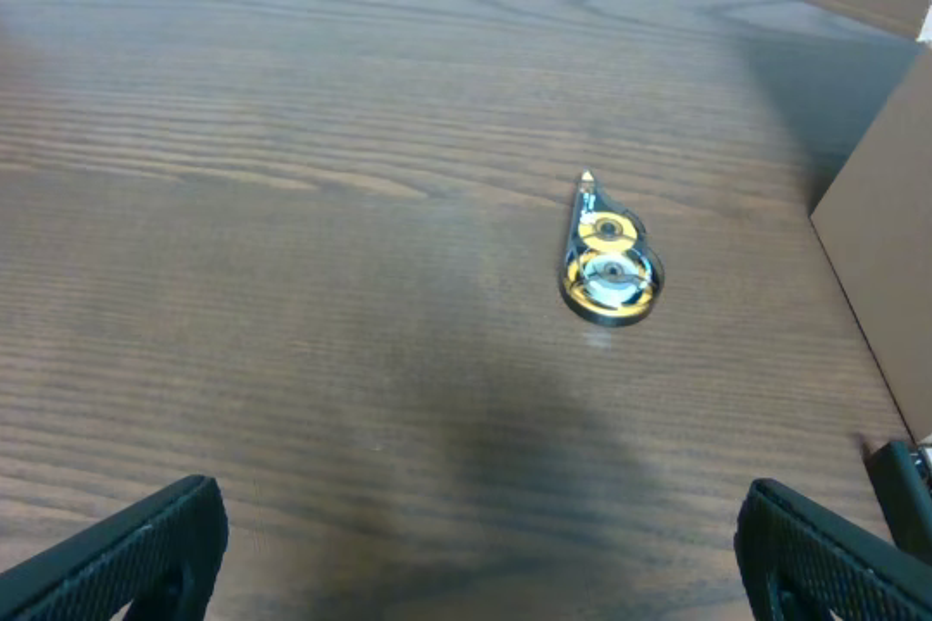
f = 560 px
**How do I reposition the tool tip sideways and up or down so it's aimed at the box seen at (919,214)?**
right: 0.178m and up: 0.009m

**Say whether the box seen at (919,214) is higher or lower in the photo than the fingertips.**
higher

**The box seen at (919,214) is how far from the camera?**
0.223m

